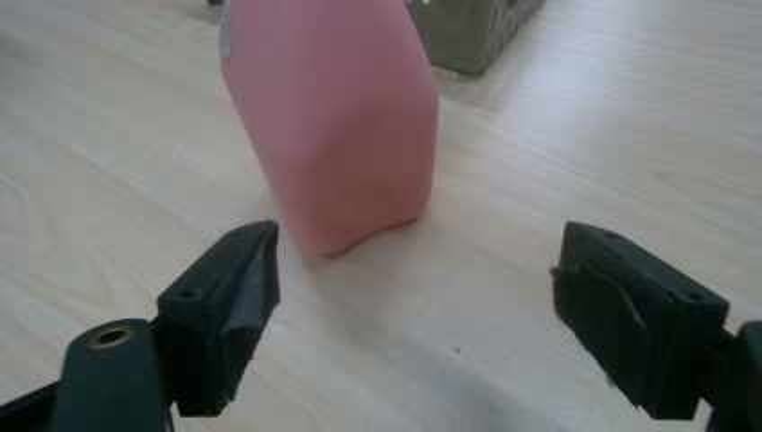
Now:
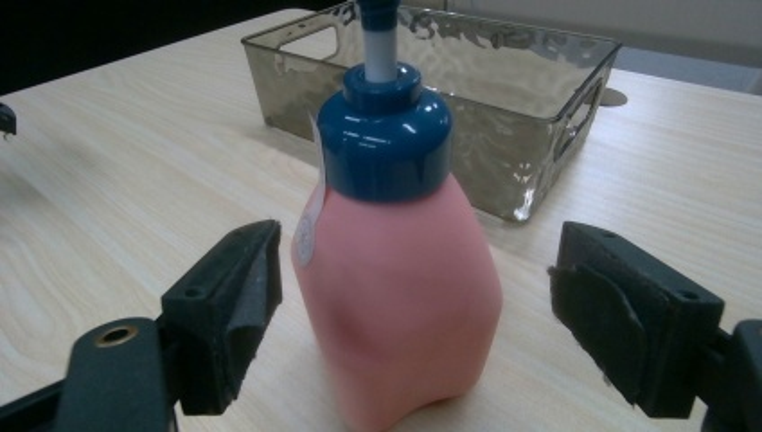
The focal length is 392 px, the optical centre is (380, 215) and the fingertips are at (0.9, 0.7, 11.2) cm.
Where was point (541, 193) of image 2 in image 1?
[496, 41]
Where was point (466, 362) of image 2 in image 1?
[409, 175]
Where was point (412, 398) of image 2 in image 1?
[361, 217]
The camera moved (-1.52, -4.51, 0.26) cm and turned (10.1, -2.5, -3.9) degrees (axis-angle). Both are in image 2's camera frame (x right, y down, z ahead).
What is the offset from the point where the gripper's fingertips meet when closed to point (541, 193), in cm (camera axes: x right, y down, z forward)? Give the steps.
Same point in image 1: (496, 41)
Lens distortion: small
With the camera's turn undone = (496, 41) rotated by (-10.1, 2.5, 3.9) degrees = (516, 125)
Shift in y = 125 - 193 = -68 px
Pixels from centre = 125 - 215 = -90 px
Depth = (focal length · move down - pixels from centre · move ahead) / shift = (392 · (-4.51) - (-90) · 0.26) / (-68) = (-1767.92 - (-23.4)) / (-68) = -1744.52 / (-68) = 25.7 cm
Right of the camera = (x - centre x) · depth / focal length = (541 - 380) · 25.7 / 392 = 10.6 cm
Down from the camera = (y - centre y) · depth / focal length = (193 - 215) · 25.7 / 392 = -1.4 cm
Offset = (right, down, depth) - fingertips = (10.6, -1.4, 25.7) - (0.9, 0.7, 11.2) = (9.7, -2.1, 14.5) cm
Between the fingers? no
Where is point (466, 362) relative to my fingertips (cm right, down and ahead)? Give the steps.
Same point in image 1: (409, 175)
Lens distortion: small
With the camera's turn undone = (409, 175) rotated by (-10.1, 2.5, 3.9) degrees = (427, 247)
Shift in y = 247 - 362 = -115 px
Pixels from centre = 247 - 215 = 32 px
Depth = (focal length · move down - pixels from centre · move ahead) / shift = (392 · (-4.51) - 32 · 0.26) / (-115) = (-1767.92 - 8.32) / (-115) = -1776.24 / (-115) = 15.4 cm
Right of the camera = (x - centre x) · depth / focal length = (466 - 380) · 15.4 / 392 = 3.4 cm
Down from the camera = (y - centre y) · depth / focal length = (362 - 215) · 15.4 / 392 = 5.8 cm
Offset = (right, down, depth) - fingertips = (3.4, 5.8, 15.4) - (0.9, 0.7, 11.2) = (2.5, 5.1, 4.2) cm
Between the fingers? no
